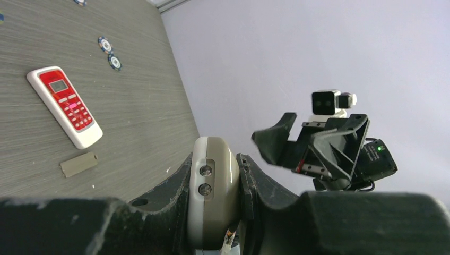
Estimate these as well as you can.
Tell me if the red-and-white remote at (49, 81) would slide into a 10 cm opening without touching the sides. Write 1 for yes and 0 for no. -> 1
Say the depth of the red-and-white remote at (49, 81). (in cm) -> It's about 33.9 cm away.
